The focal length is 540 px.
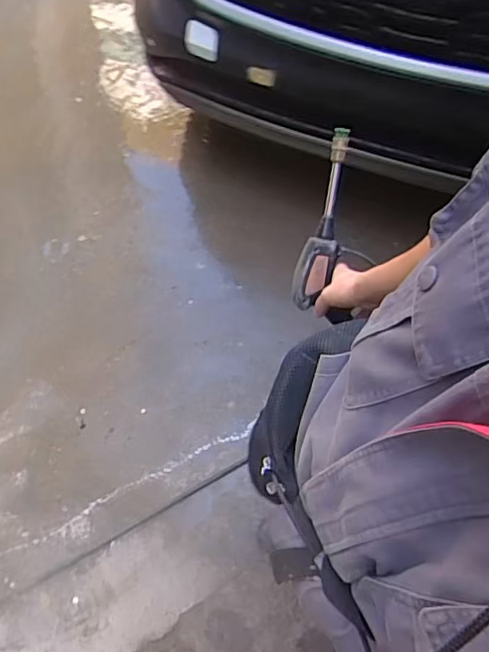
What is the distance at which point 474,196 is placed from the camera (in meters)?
0.349

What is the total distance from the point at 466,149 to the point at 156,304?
1022mm

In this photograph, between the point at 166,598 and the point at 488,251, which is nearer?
the point at 488,251

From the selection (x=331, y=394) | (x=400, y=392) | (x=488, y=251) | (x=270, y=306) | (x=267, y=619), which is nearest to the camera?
(x=488, y=251)

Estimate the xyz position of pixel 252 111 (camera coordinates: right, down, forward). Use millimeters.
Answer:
(22, -616, 1550)

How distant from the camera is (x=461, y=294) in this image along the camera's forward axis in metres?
0.309

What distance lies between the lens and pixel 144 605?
1394 mm

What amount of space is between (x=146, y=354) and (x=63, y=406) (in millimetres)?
300

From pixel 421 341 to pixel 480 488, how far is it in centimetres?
9.3

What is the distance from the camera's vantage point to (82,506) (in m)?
1.522

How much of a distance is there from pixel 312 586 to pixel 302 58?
1.220 metres

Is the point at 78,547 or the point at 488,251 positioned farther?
the point at 78,547

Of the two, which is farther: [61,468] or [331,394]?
[61,468]

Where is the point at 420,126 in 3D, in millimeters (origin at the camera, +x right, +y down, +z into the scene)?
(450, -510, 1390)

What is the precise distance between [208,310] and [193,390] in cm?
27.6

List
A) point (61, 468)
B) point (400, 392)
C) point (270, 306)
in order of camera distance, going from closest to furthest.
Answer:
1. point (400, 392)
2. point (61, 468)
3. point (270, 306)

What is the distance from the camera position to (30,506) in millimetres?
1544

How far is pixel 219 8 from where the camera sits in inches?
52.74

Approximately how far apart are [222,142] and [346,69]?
1.919ft

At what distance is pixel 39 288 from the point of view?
1.815m

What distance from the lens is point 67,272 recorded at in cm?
184.8

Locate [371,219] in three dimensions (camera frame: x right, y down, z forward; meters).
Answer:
(0.427, -0.357, 1.816)

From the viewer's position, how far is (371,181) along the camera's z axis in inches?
67.71
